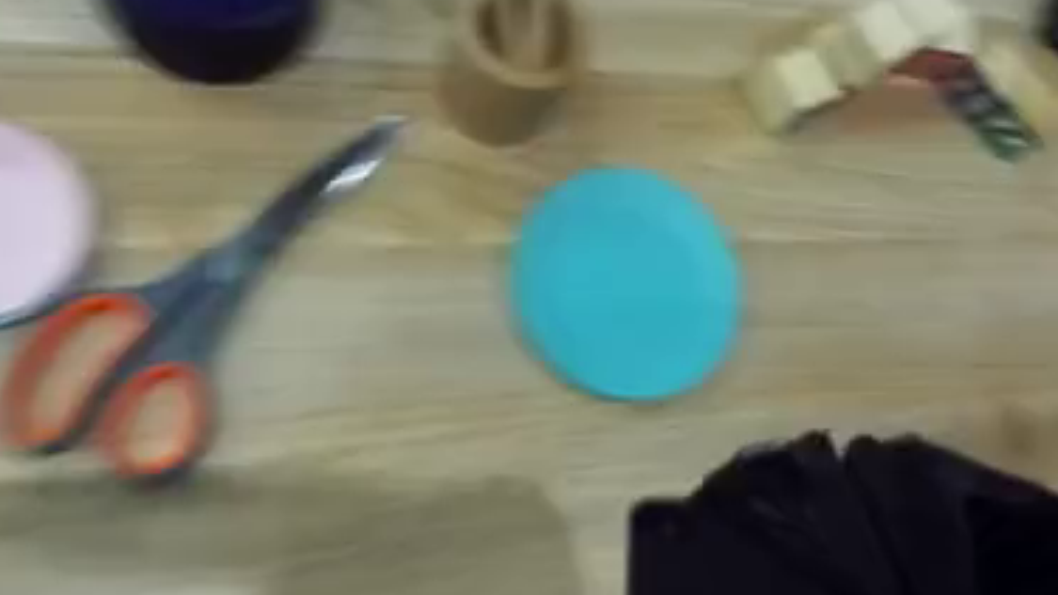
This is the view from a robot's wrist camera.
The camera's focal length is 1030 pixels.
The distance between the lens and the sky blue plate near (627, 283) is 494 millimeters.
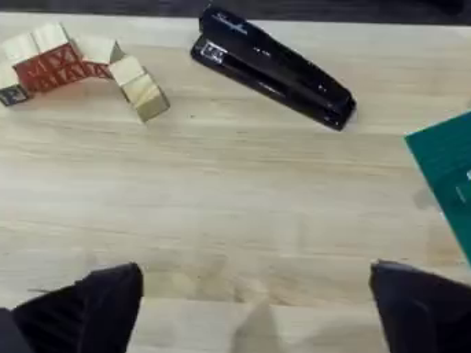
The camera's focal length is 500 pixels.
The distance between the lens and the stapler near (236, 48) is 494 millimeters.
